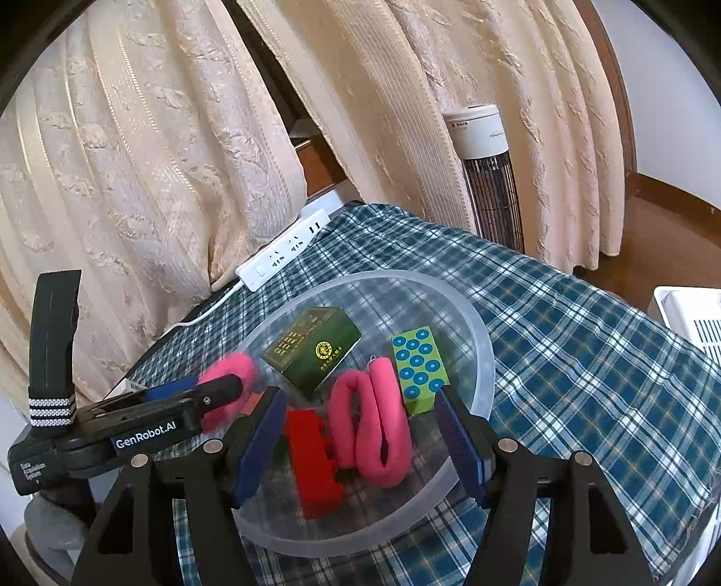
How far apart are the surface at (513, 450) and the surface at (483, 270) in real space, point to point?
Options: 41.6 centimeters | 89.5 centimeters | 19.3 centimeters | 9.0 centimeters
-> 19.3 centimeters
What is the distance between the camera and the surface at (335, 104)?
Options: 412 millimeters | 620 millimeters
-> 412 millimeters
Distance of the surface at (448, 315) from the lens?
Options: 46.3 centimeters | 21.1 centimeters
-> 21.1 centimeters
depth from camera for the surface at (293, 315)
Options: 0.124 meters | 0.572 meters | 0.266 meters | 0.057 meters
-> 0.266 meters
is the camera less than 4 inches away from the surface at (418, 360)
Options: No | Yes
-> No
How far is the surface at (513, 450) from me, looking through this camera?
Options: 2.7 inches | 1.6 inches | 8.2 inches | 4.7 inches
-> 2.7 inches
